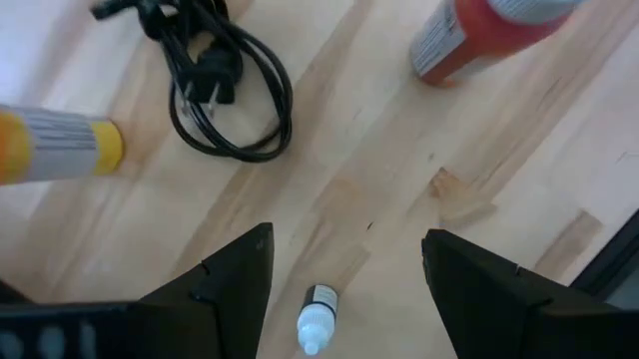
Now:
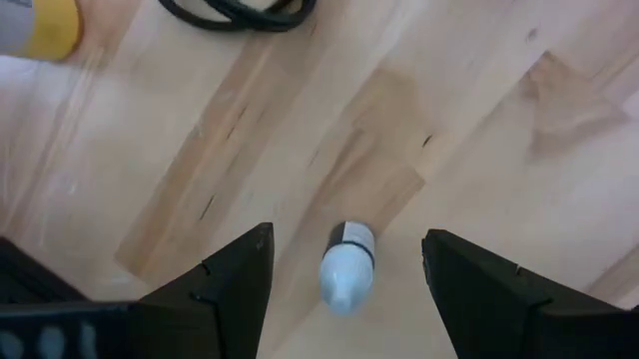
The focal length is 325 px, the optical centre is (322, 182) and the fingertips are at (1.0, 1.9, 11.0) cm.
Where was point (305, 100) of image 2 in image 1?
[283, 200]
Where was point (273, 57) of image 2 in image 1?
[261, 171]
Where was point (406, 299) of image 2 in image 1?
[363, 344]
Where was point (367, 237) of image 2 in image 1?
[331, 297]
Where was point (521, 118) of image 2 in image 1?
[431, 210]
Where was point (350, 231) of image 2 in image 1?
[319, 293]
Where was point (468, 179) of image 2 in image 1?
[400, 252]
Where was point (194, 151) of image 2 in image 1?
[202, 237]
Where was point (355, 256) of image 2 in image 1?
[322, 313]
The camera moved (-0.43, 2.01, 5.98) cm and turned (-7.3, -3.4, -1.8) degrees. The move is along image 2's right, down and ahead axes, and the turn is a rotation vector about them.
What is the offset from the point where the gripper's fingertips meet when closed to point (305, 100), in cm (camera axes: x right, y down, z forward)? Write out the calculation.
In image 1: (283, 200)
Lens distortion: small
Without the rotation = (283, 200) rotated by (7.3, 3.4, 1.8) degrees = (303, 158)
Parallax in y = 158 - 100 = 58 px
Pixels from centre = 158 - 182 = -24 px
Depth = (focal length · move down - pixels from centre · move ahead) / parallax = (325 · 2.01 - (-24) · 5.98) / 58 = (653.25 - (-143.52)) / 58 = 796.77 / 58 = 13.7 cm
Right of the camera = (x - centre x) · depth / focal length = (305 - 322) · 13.7 / 325 = -0.7 cm
Down from the camera = (y - centre y) · depth / focal length = (100 - 182) · 13.7 / 325 = -3.5 cm
From the fingertips = (right, down, depth) - fingertips = (-0.7, -3.5, 13.7) - (1.0, 1.9, 11.0) = (-1.7, -5.4, 2.7) cm
Would the fingertips close on that exact spot? no
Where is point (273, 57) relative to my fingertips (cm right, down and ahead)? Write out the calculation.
In image 1: (261, 171)
Lens distortion: small
Without the rotation = (261, 171) rotated by (7.3, 3.4, 1.8) degrees = (281, 128)
Parallax in y = 128 - 57 = 71 px
Pixels from centre = 128 - 182 = -54 px
Depth = (focal length · move down - pixels from centre · move ahead) / parallax = (325 · 2.01 - (-54) · 5.98) / 71 = (653.25 - (-322.92)) / 71 = 976.17 / 71 = 13.7 cm
Right of the camera = (x - centre x) · depth / focal length = (273 - 322) · 13.7 / 325 = -2.1 cm
Down from the camera = (y - centre y) · depth / focal length = (57 - 182) · 13.7 / 325 = -5.3 cm
From the fingertips = (right, down, depth) - fingertips = (-2.1, -5.3, 13.7) - (1.0, 1.9, 11.0) = (-3.1, -7.2, 2.7) cm
Would the fingertips close on that exact spot? no
